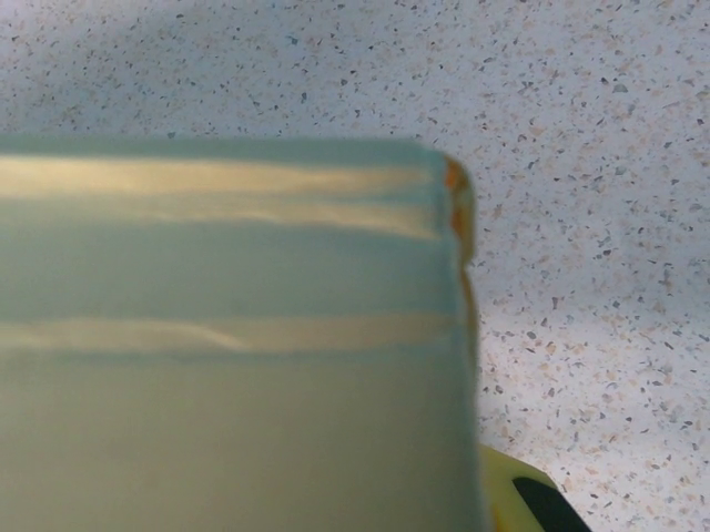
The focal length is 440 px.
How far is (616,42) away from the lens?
0.18 meters

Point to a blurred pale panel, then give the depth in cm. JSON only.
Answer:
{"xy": [223, 367], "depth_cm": 13.2}

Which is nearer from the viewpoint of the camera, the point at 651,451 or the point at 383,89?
the point at 651,451

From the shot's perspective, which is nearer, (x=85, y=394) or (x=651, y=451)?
(x=85, y=394)

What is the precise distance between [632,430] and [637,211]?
3.25 inches

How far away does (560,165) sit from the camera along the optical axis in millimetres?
177

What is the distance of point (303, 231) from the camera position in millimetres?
165

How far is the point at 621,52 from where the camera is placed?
0.18 meters

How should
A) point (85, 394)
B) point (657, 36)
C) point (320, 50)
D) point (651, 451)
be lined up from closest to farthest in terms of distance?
point (85, 394)
point (651, 451)
point (657, 36)
point (320, 50)

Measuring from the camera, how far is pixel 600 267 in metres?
0.17

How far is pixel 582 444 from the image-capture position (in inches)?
6.24

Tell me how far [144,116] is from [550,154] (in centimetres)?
20.0

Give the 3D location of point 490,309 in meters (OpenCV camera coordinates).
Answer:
(0.054, 0.016, 0.173)

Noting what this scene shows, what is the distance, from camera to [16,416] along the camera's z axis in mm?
123

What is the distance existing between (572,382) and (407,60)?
6.13 inches

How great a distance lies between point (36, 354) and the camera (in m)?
0.13

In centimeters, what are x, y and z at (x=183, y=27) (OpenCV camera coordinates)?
(-9.3, -13.1, 23.1)

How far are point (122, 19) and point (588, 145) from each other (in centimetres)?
25.2
